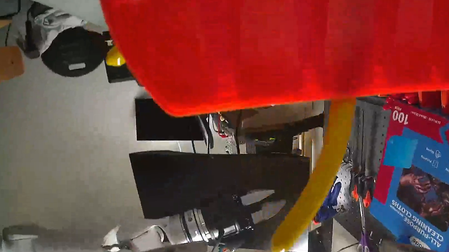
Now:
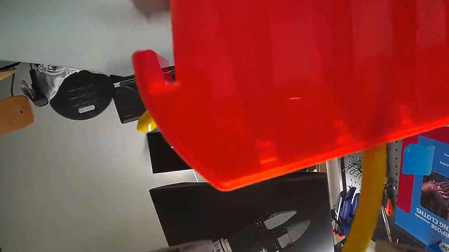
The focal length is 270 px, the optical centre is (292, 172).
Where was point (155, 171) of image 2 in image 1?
[139, 138]
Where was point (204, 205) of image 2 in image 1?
[183, 175]
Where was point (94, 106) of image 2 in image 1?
[84, 64]
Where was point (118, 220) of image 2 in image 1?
[96, 183]
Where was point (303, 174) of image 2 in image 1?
[288, 153]
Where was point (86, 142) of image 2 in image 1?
[72, 100]
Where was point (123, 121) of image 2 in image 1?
[110, 81]
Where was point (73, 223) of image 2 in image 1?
[51, 181]
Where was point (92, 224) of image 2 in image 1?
[70, 184]
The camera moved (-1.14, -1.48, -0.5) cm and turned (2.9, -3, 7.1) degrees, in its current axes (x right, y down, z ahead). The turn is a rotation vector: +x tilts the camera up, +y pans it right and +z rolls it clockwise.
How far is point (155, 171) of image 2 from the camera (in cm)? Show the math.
Match in image 1: (139, 138)
Lens distortion: too large to triangulate
Depth ≈ 245.5 cm
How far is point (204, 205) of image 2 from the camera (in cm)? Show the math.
Match in image 1: (183, 175)
Lens distortion: small
With the camera's turn undone = (183, 175) rotated by (-2.9, 3, -7.1) degrees = (201, 201)
Shift in y = 201 - 205 = -4 px, too small to triangulate
Depth ≈ 92.0 cm
